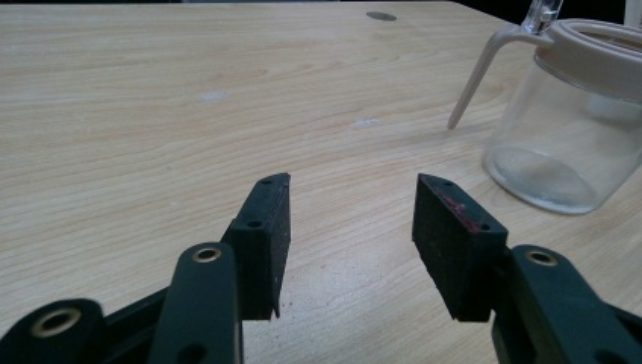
Operator: Work out how far pixel x=339, y=325 is from the camera's viewpoint.
Robot: Approximately 13.6 cm
Operator: Camera distance of the jar at x=564, y=114?
Robot: Approximately 17.6 cm
Operator: Is pixel x=405, y=214 less than 9 cm out from the lens? (Y/N)
Robot: N
